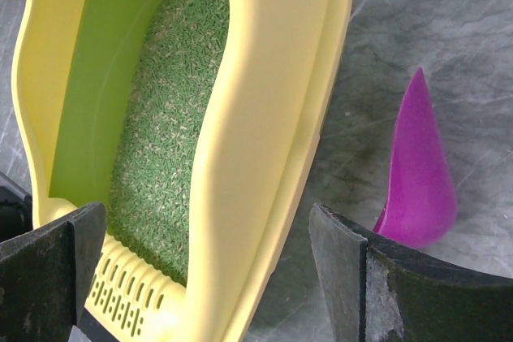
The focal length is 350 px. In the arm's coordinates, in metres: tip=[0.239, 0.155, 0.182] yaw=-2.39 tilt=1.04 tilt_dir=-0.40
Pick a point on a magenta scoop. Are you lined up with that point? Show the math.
Magenta scoop: at (416, 220)
Spot straight below the gripper: (293, 200)
Offset right in the picture ~ 0.065 m
Offset up in the picture ~ -0.012 m
Picture right, in the arm's axes = (cos(yaw), sin(yaw)) = (cos(-2.39), sin(-2.39)) = (-0.731, -0.683)
Picture up, in the arm's axes = (-sin(yaw), cos(yaw)) = (0.683, -0.731)
Move = offset right * picture right + offset up * picture up = 0.065 * (-0.731, -0.683) + (-0.012) * (0.683, -0.731) = (-0.056, -0.036) m
New position = tip + move = (0.239, 0.155) + (-0.056, -0.036) = (0.183, 0.119) m
Distance to move = sqrt((-0.056)**2 + (-0.036)**2) = 0.067 m
Lined up (within 0.02 m)? 0.067 >= 0.02, so no
